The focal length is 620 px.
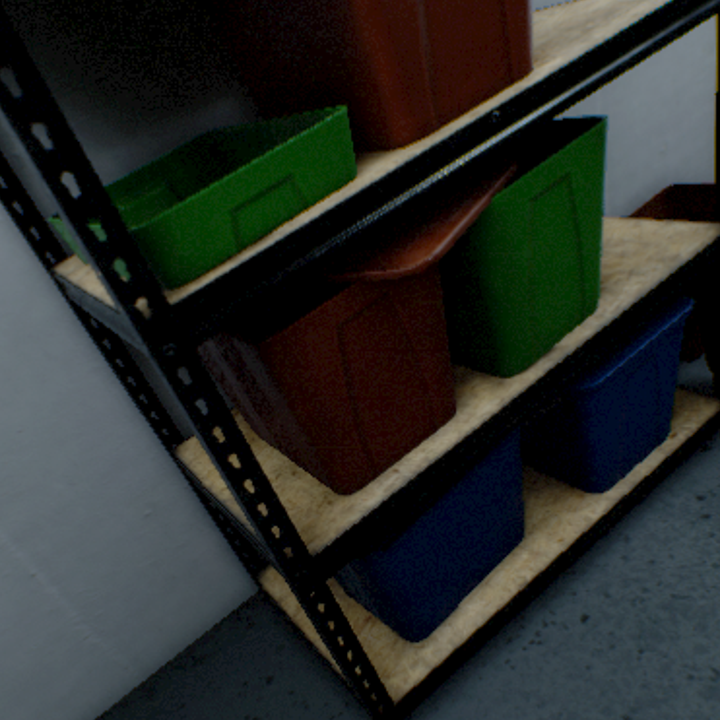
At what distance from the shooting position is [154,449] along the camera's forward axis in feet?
4.73

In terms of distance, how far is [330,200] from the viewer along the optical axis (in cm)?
89

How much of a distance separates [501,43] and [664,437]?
104 centimetres

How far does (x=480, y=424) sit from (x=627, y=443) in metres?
0.55

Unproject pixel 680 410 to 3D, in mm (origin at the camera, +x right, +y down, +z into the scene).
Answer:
(830, 146, 1678)

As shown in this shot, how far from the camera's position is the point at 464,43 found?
98 cm

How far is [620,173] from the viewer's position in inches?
85.6

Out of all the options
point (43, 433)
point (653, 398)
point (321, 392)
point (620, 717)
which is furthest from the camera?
point (653, 398)

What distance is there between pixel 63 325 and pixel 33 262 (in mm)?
130

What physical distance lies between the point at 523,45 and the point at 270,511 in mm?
796

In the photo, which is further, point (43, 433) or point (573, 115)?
point (573, 115)

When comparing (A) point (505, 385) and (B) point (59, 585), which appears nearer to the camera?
(A) point (505, 385)

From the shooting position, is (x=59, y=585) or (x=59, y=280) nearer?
(x=59, y=280)

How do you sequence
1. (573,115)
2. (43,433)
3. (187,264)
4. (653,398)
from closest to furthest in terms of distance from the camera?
(187,264), (43,433), (653,398), (573,115)

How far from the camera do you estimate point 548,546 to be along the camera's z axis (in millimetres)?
1426

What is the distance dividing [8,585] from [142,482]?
37 cm

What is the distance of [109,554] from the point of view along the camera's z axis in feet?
4.68

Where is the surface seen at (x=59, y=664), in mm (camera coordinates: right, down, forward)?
(-754, 762, 1407)

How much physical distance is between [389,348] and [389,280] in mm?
109

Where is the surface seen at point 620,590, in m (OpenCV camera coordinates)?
(0.58, 0.53, 1.37)

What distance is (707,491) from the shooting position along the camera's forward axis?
1538mm

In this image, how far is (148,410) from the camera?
4.51 feet

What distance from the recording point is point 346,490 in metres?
1.07
